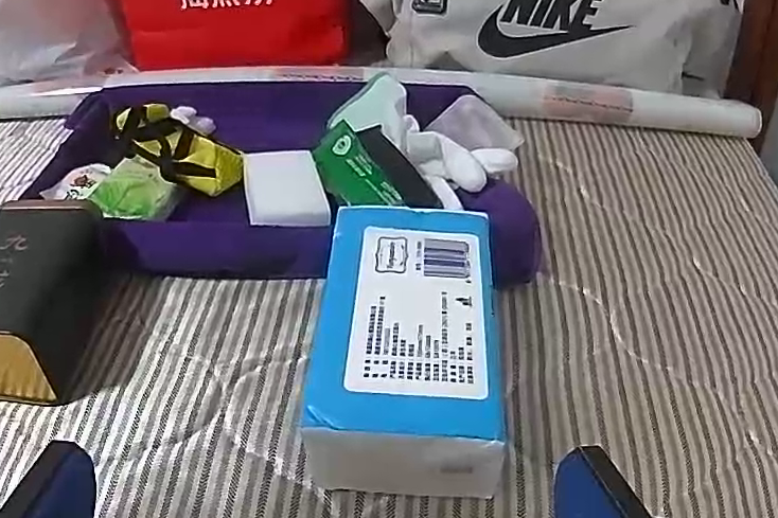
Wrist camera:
Estimate the blue tissue pack's real width, not how big it looks in the image.
(A) 90 millimeters
(B) 46 millimeters
(C) 23 millimeters
=> (A)
Camera-to-blue tissue pack range?
(A) 301 millimeters
(B) 554 millimeters
(C) 1021 millimeters
(D) 1882 millimeters
=> (A)
